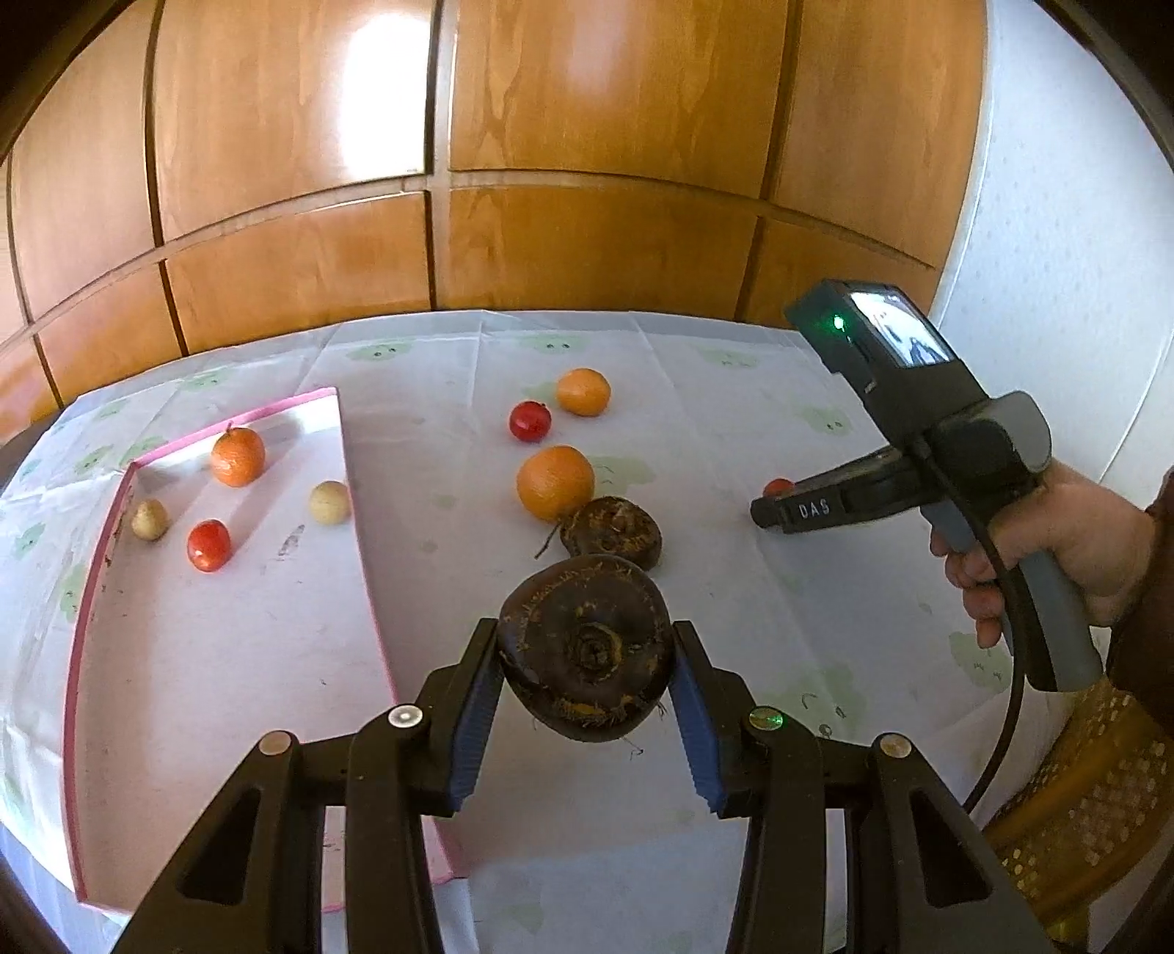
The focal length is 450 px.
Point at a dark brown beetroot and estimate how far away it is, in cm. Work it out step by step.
Pixel: (587, 646)
Endpoints: (512, 688), (667, 610)
Apparent span = sqrt((667 - 512)**2 + (688 - 610)**2) = 174 px
Physical span ~ 4.1 cm
Depth = focal length * physical span / apparent span = 450 * 4.1 / 174 = 10.6 cm
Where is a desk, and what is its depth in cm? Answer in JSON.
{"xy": [456, 456], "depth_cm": 27.9}
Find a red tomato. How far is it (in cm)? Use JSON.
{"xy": [209, 545], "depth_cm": 17.7}
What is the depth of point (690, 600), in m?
0.218
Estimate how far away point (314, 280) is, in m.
0.404
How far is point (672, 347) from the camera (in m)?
0.430
